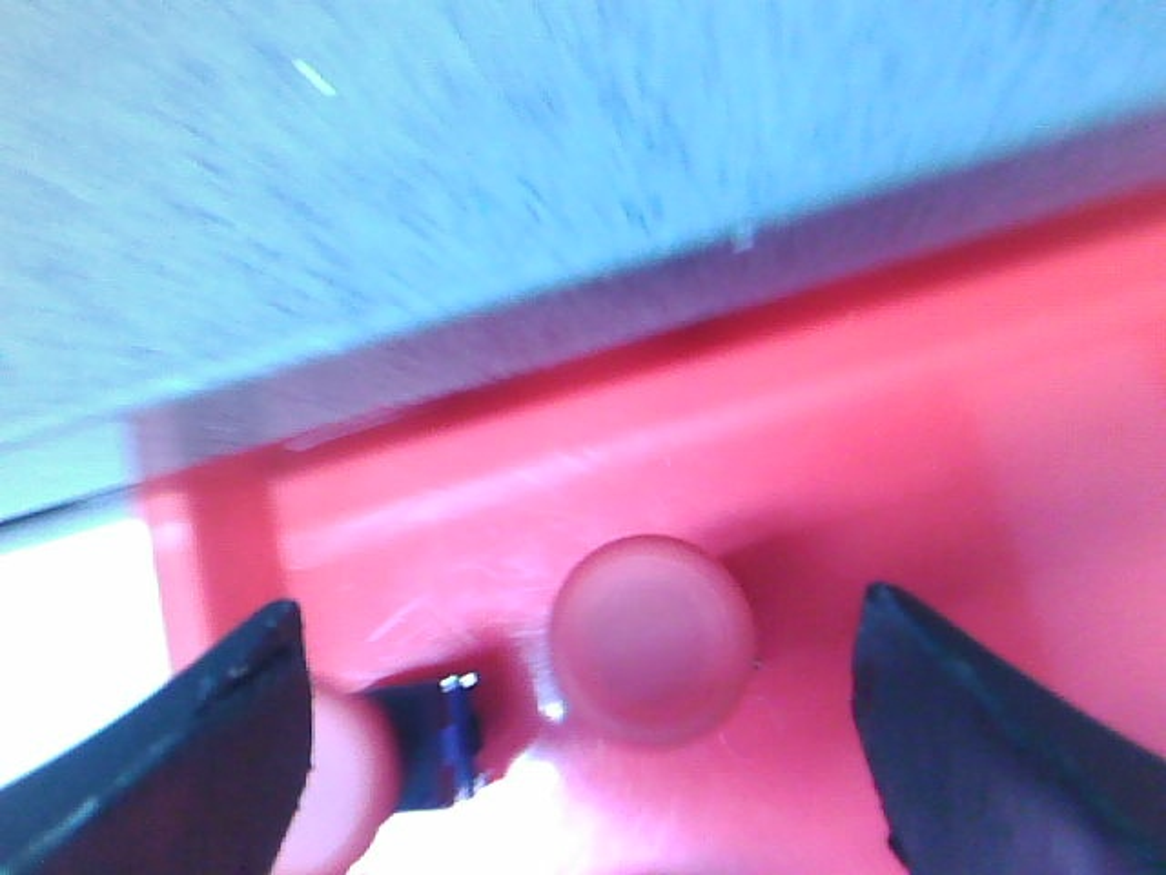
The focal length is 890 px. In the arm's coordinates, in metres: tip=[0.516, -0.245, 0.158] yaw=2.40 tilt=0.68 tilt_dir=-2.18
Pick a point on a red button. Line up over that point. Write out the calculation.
Red button: at (653, 635)
Going straight down, the gripper lands at: (628, 675)
Error right in the image ≈ 0.005 m
Error up in the image ≈ 0.007 m
Image right, in the arm's axes = (cos(yaw), sin(yaw)) = (cos(2.40), sin(2.40)) = (-0.737, 0.675)
Image up, in the arm's axes = (-sin(yaw), cos(yaw)) = (-0.675, -0.737)
Move = error right × image right + error up × image up = 0.005 × (-0.737, 0.675) + 0.007 × (-0.675, -0.737) = (-0.008, -0.002) m
New position = tip + move = (0.516, -0.245) + (-0.008, -0.002) = (0.508, -0.247) m
Distance to move = √((-0.008)² + (-0.002)²) = 0.008 m
Lined up before the move (within 0.02 m)? 0.008 < 0.02, so yes
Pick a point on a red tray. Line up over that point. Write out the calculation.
Red tray: at (913, 438)
Going straight down, the gripper lands at: (628, 675)
Error right in the image ≈ 0.073 m
Error up in the image ≈ 0.061 m
Image right, in the arm's axes = (cos(yaw), sin(yaw)) = (cos(2.40), sin(2.40)) = (-0.737, 0.675)
Image up, in the arm's axes = (-sin(yaw), cos(yaw)) = (-0.675, -0.737)
Move = error right × image right + error up × image up = 0.073 × (-0.737, 0.675) + 0.061 × (-0.675, -0.737) = (-0.095, 0.004) m
New position = tip + move = (0.516, -0.245) + (-0.095, 0.004) = (0.421, -0.241) m
Distance to move = √((-0.095)² + 0.004²) = 0.095 m
Lined up before the move (within 0.02 m)? 0.095 ≥ 0.02, so no
